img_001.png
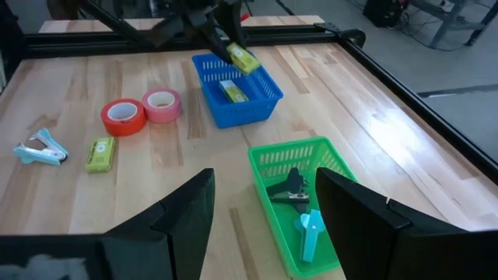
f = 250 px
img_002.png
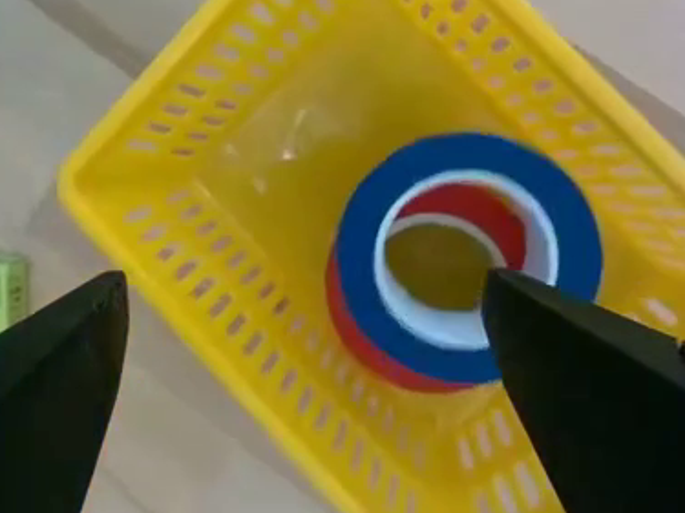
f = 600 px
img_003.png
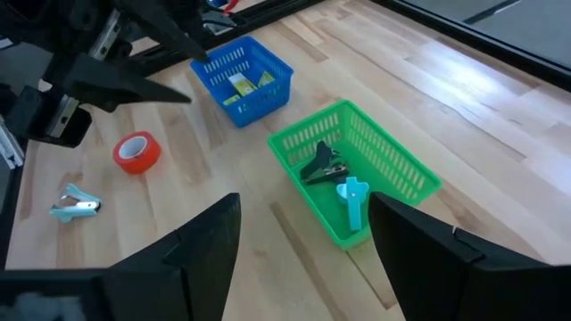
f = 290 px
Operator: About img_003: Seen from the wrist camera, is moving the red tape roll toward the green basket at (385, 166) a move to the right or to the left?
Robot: right
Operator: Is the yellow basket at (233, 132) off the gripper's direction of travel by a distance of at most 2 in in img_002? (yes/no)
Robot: yes
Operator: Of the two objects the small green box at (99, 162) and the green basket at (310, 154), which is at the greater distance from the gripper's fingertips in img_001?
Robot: the small green box
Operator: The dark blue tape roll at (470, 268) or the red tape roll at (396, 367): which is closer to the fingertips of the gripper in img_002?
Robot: the red tape roll
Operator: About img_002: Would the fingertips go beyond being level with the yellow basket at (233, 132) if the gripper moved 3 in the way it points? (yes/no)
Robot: no
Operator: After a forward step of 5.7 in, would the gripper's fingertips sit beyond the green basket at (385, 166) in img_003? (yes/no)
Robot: no
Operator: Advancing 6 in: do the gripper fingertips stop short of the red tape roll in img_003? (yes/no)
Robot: yes
